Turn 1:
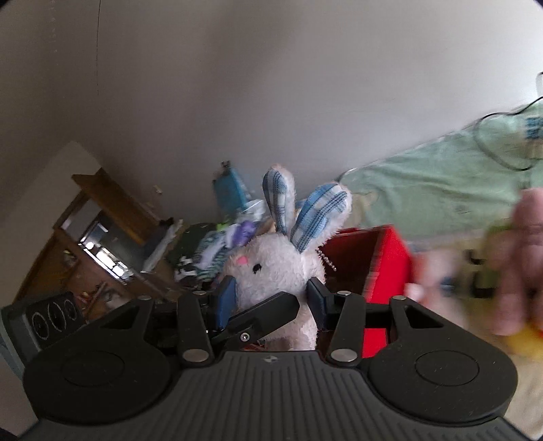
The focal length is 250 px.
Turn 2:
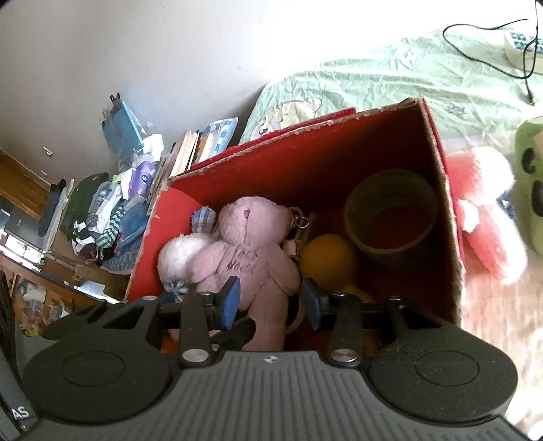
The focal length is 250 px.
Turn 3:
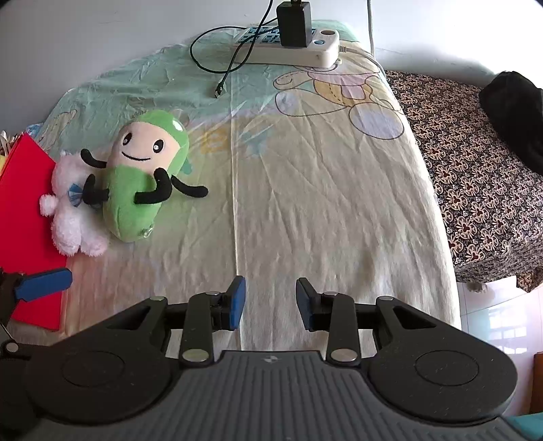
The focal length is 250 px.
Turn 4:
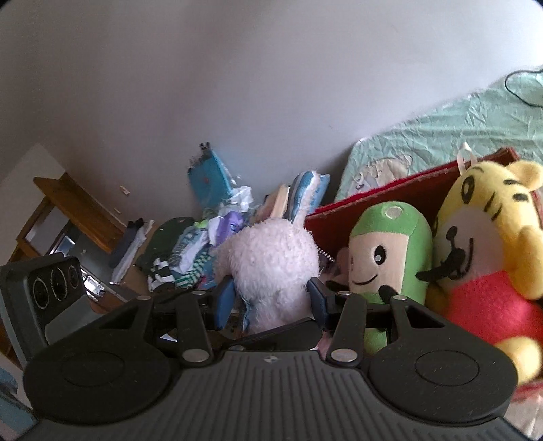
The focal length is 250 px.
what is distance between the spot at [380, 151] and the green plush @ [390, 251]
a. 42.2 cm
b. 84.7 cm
a
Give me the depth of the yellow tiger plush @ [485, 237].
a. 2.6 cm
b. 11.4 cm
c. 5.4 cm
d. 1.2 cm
b
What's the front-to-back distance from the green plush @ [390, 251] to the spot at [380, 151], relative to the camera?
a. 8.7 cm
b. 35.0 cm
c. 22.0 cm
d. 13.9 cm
b
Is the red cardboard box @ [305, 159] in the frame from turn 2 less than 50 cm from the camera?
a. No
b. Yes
b
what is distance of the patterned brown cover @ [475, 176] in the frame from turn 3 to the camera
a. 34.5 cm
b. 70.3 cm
a
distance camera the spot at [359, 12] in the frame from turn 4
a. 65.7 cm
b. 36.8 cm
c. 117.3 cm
b
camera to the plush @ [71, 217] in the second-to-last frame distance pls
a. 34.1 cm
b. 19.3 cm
b
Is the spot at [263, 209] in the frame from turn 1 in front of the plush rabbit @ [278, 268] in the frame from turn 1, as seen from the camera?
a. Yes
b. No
b
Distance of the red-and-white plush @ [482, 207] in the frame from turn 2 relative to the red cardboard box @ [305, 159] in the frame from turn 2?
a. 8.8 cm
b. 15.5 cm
b
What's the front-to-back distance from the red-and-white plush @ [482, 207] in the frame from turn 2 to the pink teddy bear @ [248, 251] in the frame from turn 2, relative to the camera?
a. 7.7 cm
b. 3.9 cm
a
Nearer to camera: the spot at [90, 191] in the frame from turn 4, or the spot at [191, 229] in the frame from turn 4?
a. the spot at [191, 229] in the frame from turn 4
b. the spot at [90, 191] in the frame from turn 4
a
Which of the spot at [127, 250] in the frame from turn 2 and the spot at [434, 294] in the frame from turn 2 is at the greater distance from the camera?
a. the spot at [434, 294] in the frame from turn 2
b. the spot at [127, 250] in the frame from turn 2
b
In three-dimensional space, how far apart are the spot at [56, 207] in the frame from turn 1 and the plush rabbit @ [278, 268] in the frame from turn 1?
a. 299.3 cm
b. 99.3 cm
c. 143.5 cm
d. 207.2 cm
a
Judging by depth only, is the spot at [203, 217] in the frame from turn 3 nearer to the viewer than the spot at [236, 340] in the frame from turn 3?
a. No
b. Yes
a
